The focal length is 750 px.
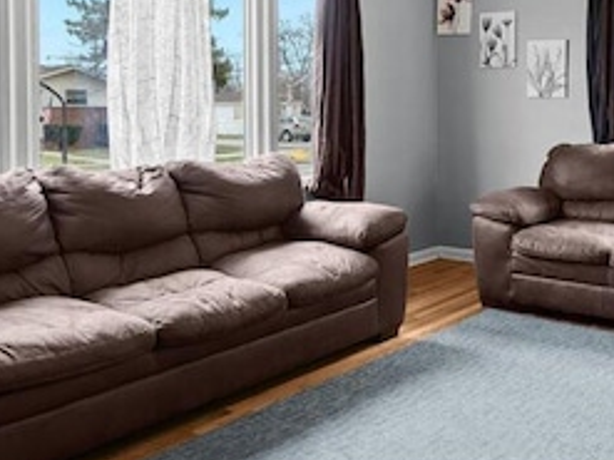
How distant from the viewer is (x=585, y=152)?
15.4 ft

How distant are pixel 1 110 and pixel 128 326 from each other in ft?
4.85

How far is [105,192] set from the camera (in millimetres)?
3686

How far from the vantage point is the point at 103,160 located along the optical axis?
167 inches

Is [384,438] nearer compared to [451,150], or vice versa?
[384,438]

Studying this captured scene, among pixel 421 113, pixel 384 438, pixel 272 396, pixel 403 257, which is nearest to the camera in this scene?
pixel 384 438

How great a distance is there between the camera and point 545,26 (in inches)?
202

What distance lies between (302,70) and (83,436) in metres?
2.91

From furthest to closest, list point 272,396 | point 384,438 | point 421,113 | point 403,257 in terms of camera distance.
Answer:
point 421,113 > point 403,257 > point 272,396 > point 384,438

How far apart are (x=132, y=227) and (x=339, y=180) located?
5.49ft

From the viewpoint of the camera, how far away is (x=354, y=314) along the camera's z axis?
3837 mm

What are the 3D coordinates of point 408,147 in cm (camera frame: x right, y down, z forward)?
(80, -64, 575)

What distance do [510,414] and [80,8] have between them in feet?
9.66

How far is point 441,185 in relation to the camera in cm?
606

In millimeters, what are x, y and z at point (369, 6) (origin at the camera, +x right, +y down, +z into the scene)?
(448, -1625, 5276)

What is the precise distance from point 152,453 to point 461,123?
3680 millimetres

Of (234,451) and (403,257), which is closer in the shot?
(234,451)

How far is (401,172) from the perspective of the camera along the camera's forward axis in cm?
572

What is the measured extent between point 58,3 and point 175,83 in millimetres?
691

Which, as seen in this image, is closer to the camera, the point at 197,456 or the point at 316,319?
the point at 197,456

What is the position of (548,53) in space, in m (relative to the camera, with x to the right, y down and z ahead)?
(1.76, -1.28, 5.14)

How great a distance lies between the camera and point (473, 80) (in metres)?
5.66

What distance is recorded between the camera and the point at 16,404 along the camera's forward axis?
2734 mm
